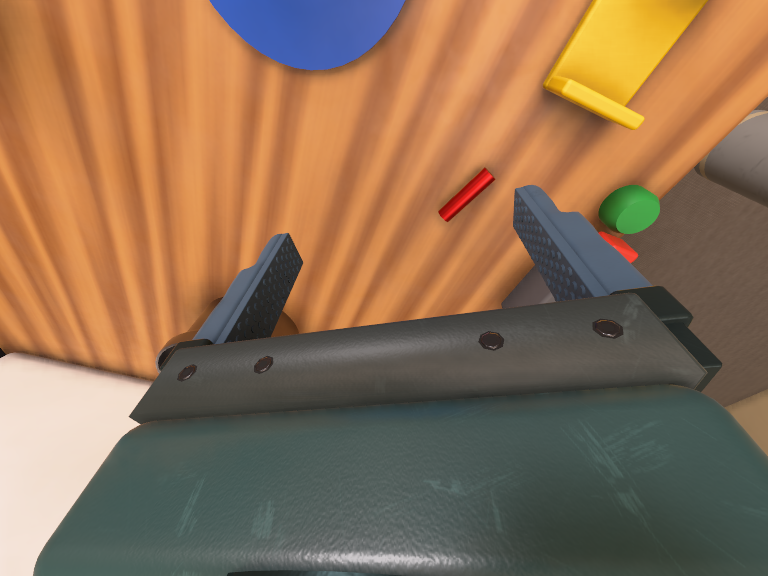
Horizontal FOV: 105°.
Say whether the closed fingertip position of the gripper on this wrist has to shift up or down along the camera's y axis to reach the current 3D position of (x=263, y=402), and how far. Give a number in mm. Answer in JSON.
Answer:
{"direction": "down", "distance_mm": 53}

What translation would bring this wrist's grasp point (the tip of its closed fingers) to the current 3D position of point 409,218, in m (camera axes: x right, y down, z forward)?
(0.021, -0.047, 0.177)

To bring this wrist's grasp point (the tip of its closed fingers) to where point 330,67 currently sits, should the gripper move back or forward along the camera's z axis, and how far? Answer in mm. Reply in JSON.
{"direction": "forward", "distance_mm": 86}

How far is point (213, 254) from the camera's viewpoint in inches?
14.67

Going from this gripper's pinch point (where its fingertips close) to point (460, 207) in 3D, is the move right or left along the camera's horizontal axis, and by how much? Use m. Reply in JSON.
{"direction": "right", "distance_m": 0.070}

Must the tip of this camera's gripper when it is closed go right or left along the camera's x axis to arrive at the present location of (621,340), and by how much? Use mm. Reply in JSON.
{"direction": "right", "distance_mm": 35}

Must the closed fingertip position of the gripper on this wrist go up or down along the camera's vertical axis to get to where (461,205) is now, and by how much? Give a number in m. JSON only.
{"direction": "up", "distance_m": 0.053}

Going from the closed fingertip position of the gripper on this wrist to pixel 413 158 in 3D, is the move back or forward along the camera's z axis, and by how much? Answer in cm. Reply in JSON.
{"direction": "forward", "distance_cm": 13.6}

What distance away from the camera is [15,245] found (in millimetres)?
380

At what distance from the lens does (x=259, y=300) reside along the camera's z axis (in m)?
0.121

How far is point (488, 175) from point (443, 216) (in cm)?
5.6

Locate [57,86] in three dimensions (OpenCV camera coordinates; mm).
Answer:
(-289, -179, 262)

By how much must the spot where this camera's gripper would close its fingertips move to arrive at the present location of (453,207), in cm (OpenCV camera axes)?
(6.4, -5.2, 15.0)

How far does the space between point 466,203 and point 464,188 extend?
15 millimetres

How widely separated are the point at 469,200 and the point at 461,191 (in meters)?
0.012

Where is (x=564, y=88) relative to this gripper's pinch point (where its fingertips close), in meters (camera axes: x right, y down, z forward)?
(0.121, -0.112, 0.060)

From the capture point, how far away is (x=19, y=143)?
0.296 meters

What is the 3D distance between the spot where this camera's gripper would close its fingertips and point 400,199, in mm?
175

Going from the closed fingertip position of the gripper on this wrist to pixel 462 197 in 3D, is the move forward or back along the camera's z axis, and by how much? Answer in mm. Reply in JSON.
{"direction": "forward", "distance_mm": 143}

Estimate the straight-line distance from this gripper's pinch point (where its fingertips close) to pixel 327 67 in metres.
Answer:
0.178
